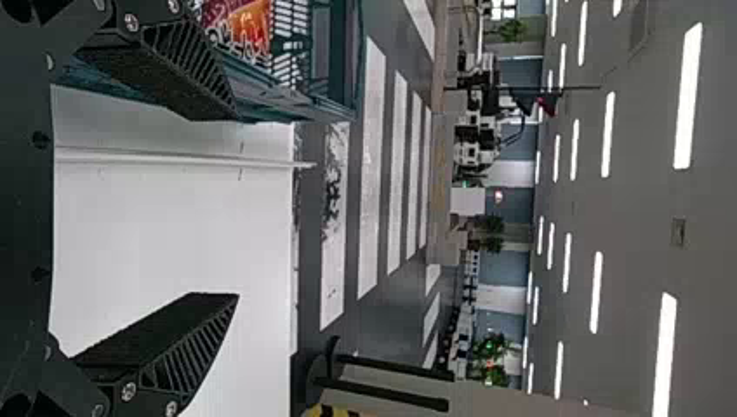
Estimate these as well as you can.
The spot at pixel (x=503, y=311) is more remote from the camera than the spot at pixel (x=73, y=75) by 13.28 metres.
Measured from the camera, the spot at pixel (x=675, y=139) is 3.57 metres away.
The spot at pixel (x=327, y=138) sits 2.52 metres from the camera.
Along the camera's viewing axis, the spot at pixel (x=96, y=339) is 0.33 metres out.
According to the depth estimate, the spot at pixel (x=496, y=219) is 13.73 metres from the camera.
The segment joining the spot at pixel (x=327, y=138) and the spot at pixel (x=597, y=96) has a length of 5.87 metres.
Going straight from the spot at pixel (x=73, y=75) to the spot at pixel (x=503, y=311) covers 14.74 metres.
